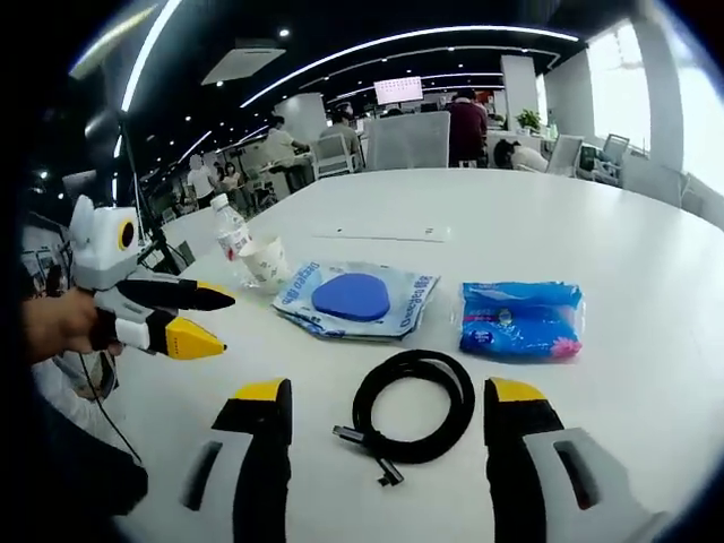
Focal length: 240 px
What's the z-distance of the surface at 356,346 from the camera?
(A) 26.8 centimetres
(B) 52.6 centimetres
A

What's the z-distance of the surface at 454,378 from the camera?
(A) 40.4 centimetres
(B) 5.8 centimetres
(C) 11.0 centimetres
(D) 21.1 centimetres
D

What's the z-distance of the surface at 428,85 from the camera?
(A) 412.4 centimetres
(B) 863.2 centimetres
A

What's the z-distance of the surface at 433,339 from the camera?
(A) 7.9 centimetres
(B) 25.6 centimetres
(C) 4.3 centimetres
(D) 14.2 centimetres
B

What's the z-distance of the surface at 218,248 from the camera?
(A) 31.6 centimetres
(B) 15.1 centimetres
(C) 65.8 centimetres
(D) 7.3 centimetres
C

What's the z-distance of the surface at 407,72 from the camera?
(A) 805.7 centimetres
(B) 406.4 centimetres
B

